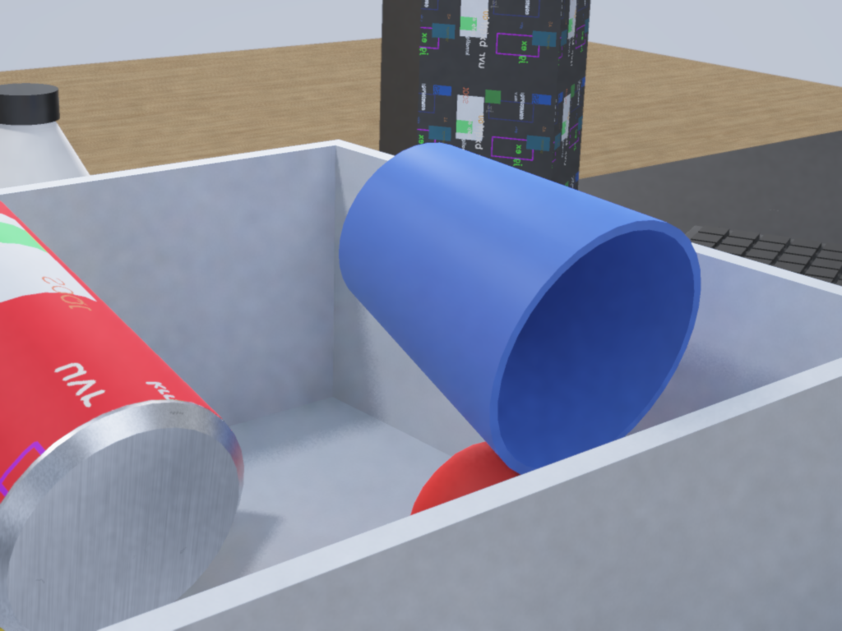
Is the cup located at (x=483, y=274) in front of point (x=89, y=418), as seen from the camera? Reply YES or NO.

NO

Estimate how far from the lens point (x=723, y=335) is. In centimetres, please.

47.5 cm or so.

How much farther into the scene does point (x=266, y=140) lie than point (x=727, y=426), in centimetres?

That's about 382.2 cm.

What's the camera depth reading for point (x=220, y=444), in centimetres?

Roughly 32.3 cm.

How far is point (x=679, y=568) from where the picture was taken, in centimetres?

About 34.6 cm.

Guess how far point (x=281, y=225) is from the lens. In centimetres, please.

60.8 cm or so.

